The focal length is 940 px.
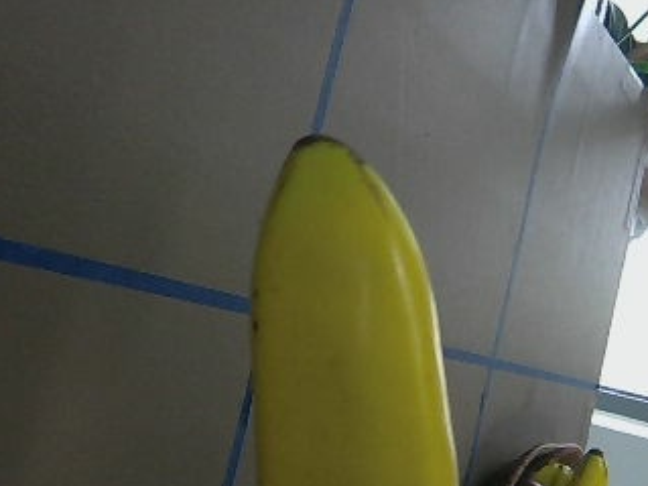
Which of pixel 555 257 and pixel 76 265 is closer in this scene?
pixel 76 265

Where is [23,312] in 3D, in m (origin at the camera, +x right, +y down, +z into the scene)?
(-0.141, 0.032, 0.441)

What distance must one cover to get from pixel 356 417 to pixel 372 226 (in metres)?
0.035

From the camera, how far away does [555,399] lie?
1.135 meters

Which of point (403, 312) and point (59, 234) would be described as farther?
point (59, 234)

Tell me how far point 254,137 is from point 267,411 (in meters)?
0.402

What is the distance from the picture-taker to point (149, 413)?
1.730 feet

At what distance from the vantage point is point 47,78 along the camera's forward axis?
430 millimetres

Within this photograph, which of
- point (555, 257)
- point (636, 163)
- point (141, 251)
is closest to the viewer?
point (141, 251)

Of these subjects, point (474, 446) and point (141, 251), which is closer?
point (141, 251)

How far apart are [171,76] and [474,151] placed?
39.5 cm

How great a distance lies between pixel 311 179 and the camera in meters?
0.175

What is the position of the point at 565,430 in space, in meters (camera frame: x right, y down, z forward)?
(0.301, 0.233, 1.187)

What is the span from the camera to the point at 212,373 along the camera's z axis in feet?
1.866

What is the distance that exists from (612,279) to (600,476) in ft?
1.076

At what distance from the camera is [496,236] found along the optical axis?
0.906 metres

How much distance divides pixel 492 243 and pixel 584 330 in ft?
1.138

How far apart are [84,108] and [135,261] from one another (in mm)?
89

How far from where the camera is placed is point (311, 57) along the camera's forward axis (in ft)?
1.970

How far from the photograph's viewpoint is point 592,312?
47.45 inches

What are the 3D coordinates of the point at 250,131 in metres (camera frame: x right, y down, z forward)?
(-0.044, -0.067, 0.562)

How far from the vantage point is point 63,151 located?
0.446m

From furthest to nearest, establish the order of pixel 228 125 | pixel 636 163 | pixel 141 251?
pixel 636 163
pixel 228 125
pixel 141 251
